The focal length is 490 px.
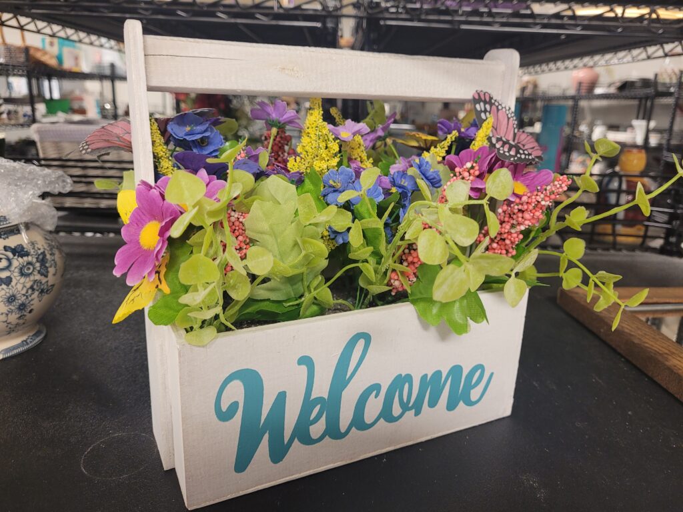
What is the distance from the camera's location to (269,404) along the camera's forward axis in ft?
1.35

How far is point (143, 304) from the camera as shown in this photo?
0.37 m

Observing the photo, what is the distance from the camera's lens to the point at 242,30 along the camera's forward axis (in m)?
0.98

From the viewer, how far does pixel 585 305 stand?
784 millimetres

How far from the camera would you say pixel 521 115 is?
7.85ft

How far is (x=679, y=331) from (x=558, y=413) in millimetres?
347

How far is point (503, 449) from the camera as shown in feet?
1.61

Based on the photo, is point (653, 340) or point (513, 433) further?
point (653, 340)

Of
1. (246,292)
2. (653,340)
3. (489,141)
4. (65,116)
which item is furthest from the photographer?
(65,116)

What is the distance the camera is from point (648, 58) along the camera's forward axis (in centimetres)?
88

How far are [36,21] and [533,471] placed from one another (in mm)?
1079

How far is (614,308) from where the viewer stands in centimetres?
76

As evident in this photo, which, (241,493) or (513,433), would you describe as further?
(513,433)

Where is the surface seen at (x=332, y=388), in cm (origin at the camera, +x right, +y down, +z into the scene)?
(-1, 12, 43)

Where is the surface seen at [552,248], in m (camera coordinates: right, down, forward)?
(0.48, -0.02, 1.11)

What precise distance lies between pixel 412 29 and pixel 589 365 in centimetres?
62

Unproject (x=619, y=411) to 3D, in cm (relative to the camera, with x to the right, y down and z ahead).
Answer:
(32, 18, 56)

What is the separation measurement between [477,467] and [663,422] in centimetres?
24

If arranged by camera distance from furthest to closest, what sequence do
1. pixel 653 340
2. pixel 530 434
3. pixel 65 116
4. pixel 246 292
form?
pixel 65 116
pixel 653 340
pixel 530 434
pixel 246 292

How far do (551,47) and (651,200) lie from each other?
0.57m

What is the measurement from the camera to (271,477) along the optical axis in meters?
0.44

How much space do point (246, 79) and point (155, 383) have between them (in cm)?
29
